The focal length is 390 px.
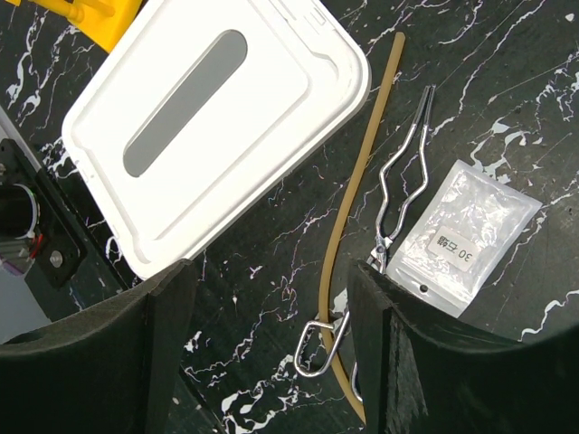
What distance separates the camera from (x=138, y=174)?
1.237ft

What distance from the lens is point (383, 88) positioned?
283 mm

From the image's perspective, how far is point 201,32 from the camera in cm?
33.9

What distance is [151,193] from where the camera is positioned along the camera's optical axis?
0.37 m

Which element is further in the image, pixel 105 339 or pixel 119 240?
pixel 119 240

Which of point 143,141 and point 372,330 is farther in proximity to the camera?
point 143,141

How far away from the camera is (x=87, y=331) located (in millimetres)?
78

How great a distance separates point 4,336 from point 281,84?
0.50m

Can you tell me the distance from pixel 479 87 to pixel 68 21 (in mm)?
433

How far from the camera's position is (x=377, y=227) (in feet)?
0.95

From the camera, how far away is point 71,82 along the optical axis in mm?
437

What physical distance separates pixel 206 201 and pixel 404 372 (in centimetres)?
28.8

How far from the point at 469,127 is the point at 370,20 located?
0.11m

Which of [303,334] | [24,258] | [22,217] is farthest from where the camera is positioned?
[24,258]

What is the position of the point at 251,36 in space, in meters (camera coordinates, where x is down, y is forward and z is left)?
(-0.146, 0.319, 0.031)

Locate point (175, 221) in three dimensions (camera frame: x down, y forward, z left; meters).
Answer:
(0.004, 0.361, 0.105)

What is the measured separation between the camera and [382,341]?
0.309 feet
